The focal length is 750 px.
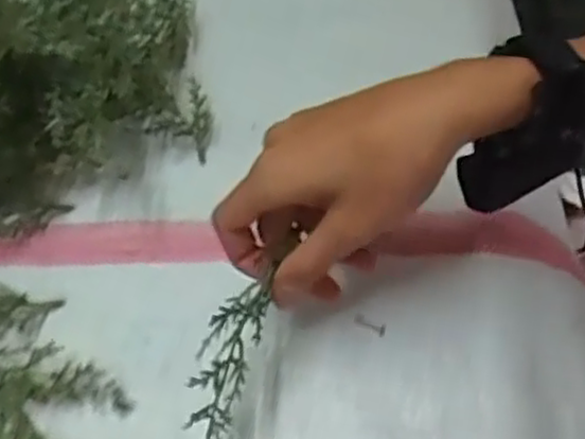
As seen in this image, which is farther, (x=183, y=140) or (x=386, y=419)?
(x=183, y=140)

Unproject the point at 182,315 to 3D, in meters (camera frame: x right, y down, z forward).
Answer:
(-0.062, 0.054, 0.445)

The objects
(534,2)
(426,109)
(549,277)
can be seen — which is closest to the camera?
(426,109)

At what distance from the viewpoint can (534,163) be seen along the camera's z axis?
37.9 cm

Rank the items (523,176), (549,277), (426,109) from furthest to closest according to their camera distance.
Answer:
(549,277)
(523,176)
(426,109)

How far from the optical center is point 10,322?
0.459 m

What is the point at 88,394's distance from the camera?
17.34 inches

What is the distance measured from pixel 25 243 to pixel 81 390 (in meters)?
0.109

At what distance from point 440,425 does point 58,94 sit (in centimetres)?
29.0

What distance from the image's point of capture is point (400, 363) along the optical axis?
0.428 m

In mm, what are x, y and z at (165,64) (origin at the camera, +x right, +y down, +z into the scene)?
(-89, -111, 538)

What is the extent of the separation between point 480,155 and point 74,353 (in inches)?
10.27

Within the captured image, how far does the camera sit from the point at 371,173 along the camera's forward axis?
337 millimetres

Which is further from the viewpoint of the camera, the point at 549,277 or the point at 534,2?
the point at 534,2

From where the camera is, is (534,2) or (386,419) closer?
(386,419)

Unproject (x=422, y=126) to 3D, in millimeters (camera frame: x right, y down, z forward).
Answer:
(59, -42, 333)

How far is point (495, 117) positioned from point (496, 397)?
16.7 centimetres

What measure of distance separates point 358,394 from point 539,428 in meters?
0.103

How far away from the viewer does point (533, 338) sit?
0.435 metres

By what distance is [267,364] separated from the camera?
44.1 centimetres

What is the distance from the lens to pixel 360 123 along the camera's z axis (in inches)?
13.55

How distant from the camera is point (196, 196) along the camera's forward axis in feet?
1.651

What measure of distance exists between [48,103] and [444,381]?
0.279 metres
